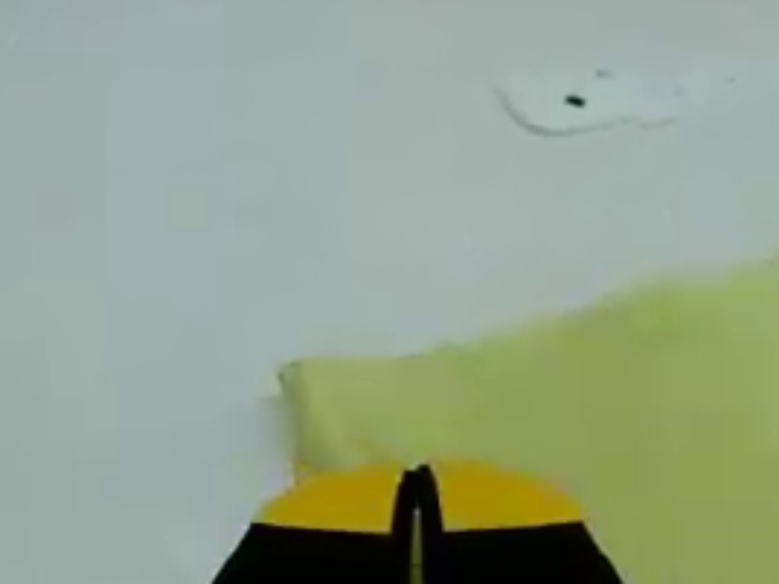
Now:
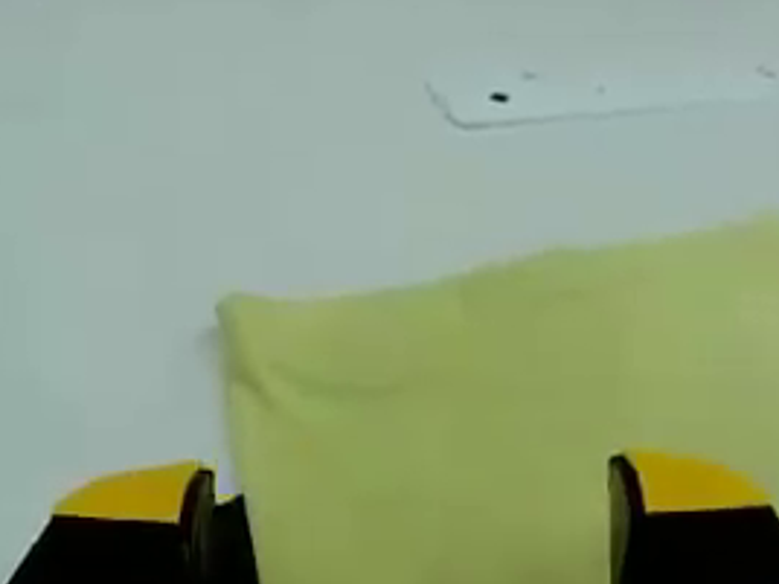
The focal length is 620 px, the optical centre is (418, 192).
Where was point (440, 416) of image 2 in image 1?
[560, 494]
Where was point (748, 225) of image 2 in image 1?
out of view
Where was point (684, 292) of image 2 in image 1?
out of view
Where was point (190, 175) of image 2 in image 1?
[228, 203]
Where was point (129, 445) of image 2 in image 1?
[179, 546]
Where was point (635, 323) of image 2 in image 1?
[758, 361]
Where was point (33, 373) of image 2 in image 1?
[54, 453]
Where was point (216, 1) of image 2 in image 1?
[242, 5]
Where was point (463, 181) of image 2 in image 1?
[544, 200]
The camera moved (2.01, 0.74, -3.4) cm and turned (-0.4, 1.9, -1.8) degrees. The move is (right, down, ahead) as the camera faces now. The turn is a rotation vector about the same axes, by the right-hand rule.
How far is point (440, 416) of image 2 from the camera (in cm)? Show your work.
In image 1: (560, 494)
Lens distortion: too large to triangulate
Estimated depth: about 16.3 cm
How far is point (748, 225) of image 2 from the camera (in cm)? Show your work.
In image 1: out of view, so can't triangulate
Estimated depth: about 24.7 cm
